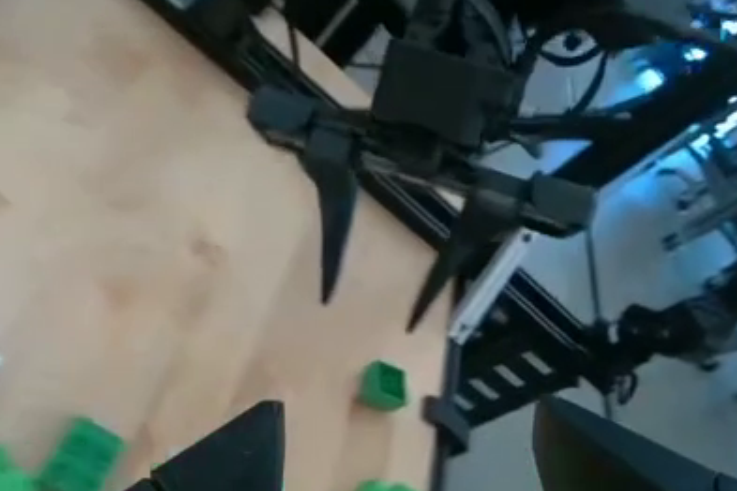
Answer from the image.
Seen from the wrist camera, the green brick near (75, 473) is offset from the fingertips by 0.151 m left.
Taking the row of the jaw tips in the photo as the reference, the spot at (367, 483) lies below it.
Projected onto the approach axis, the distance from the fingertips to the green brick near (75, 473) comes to 0.165 m.
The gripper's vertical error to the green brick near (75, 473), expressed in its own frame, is 0.128 m down.
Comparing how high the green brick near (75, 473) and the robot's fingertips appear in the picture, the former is lower.
